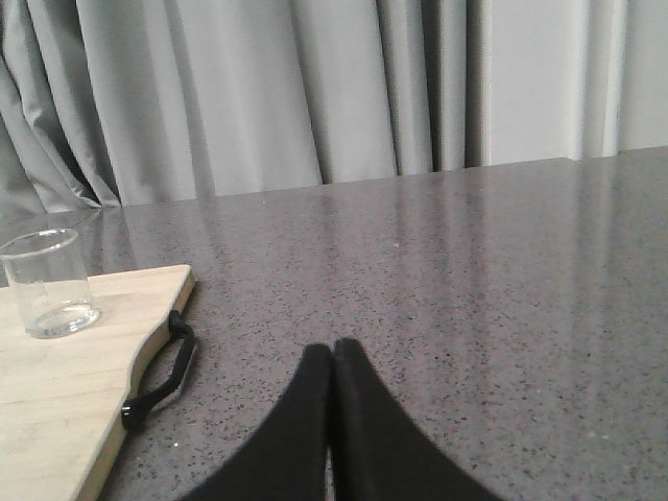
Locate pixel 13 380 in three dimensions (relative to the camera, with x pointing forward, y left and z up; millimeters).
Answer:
(293, 185, -80)

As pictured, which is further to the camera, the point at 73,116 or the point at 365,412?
the point at 73,116

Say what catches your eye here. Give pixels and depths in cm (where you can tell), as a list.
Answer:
- black strap handle [182, 370]: 29.9 cm
- beaker [47, 283]

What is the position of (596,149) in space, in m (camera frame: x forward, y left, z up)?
(0.722, -0.362, 0.126)

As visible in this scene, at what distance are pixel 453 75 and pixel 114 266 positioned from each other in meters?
0.496

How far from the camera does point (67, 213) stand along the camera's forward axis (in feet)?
2.406

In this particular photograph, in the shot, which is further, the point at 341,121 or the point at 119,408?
the point at 341,121

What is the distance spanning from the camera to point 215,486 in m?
0.064

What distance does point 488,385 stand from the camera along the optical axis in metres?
0.272

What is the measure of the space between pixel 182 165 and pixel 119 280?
358 mm

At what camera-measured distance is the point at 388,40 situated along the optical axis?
0.686m

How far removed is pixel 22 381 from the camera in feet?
0.953

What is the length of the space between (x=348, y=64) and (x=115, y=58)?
308mm

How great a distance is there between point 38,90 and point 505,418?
69.2cm

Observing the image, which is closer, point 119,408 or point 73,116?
point 119,408

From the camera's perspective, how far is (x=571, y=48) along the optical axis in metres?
0.686

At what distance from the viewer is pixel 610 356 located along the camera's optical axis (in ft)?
0.933

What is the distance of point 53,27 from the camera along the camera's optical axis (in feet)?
2.133
